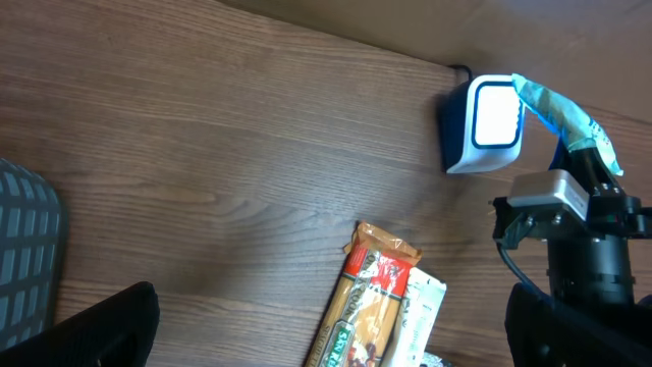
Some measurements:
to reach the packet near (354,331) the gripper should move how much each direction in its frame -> Go 32mm right, 264mm down and 211mm forward.
